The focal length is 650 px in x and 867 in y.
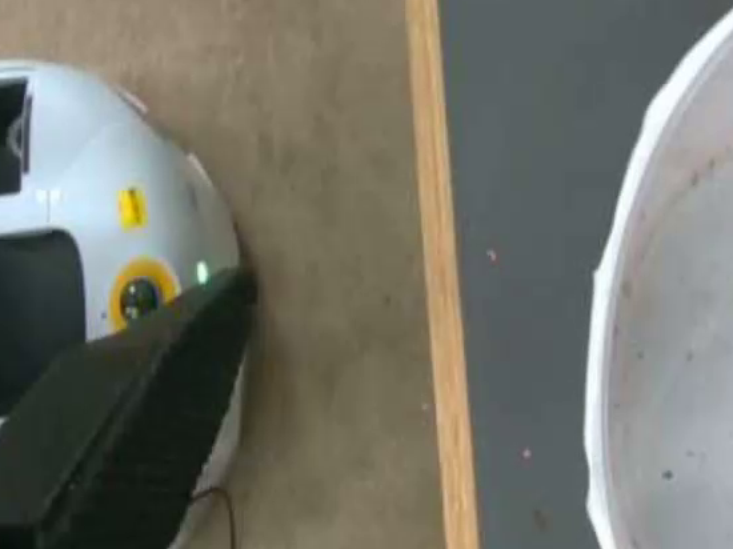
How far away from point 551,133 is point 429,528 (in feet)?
2.85

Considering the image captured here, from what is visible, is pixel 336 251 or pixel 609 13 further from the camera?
pixel 336 251

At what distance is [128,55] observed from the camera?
3.883ft

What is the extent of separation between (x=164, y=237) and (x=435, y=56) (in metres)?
0.64

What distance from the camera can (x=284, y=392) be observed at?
1130 mm

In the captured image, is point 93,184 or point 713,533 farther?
point 93,184

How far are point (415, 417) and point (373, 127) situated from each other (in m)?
0.38

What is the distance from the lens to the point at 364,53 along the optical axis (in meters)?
1.15

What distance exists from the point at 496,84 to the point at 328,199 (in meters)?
0.85

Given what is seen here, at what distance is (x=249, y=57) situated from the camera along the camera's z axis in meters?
1.16

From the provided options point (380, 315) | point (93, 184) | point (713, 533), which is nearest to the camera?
point (713, 533)

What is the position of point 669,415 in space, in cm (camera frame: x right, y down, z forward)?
(13.4, 4.7, 26.8)

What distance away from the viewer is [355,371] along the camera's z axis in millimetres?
1115

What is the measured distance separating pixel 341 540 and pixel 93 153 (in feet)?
1.91

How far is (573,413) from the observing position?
27.5 cm

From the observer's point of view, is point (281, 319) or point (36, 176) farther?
point (281, 319)

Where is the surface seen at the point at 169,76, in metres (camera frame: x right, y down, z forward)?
(-0.329, -0.254, 1.173)

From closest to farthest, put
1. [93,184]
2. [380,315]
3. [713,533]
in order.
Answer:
1. [713,533]
2. [93,184]
3. [380,315]

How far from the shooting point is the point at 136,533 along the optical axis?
0.09 m

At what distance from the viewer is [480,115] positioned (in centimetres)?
29.7

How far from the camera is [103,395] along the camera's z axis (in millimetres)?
91

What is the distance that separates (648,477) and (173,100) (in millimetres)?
1047

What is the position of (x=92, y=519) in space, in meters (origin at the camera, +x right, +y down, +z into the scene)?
(-0.032, 0.022, 0.081)
